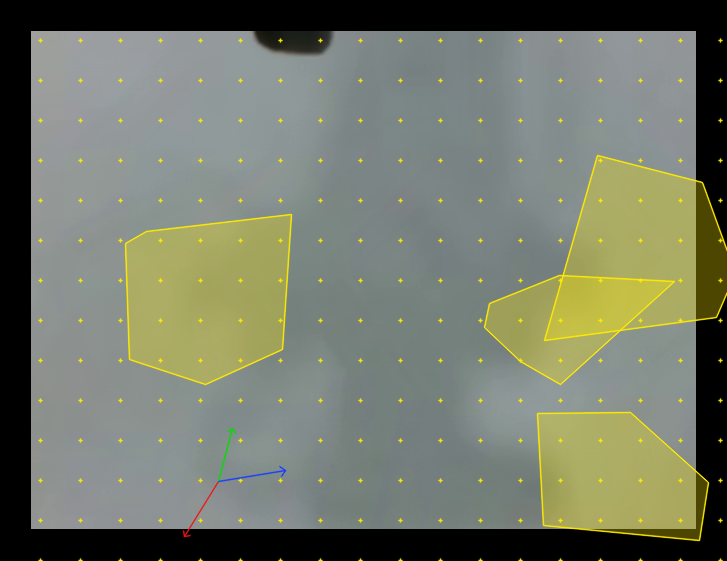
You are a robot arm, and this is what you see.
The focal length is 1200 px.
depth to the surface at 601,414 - 478 millimetres
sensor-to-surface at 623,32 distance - 501 millimetres
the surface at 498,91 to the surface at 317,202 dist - 89 millimetres
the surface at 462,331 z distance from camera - 493 millimetres
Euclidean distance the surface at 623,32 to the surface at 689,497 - 194 millimetres
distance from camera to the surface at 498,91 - 505 millimetres
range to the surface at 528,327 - 488 millimetres
